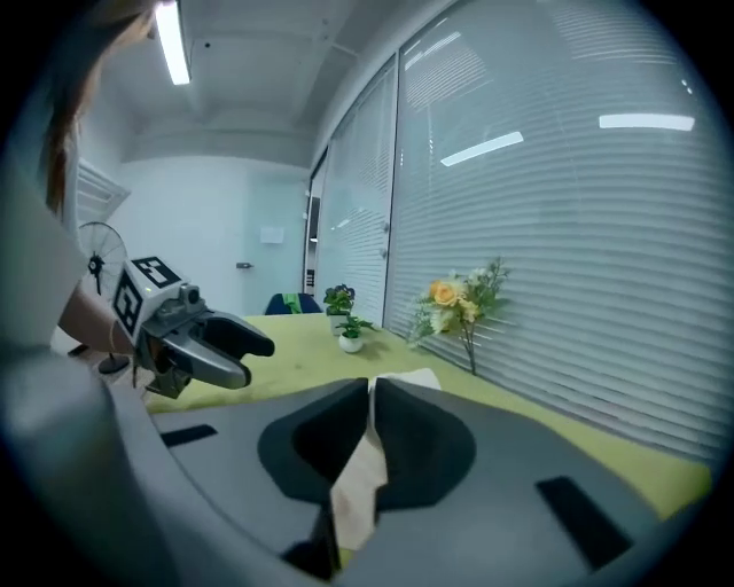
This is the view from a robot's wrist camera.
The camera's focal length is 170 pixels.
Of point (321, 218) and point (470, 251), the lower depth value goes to point (470, 251).
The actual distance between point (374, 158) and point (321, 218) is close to 0.9 m.
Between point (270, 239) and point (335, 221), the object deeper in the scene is point (270, 239).
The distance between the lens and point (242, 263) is 1.9 m.
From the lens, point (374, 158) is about 0.7 m away.
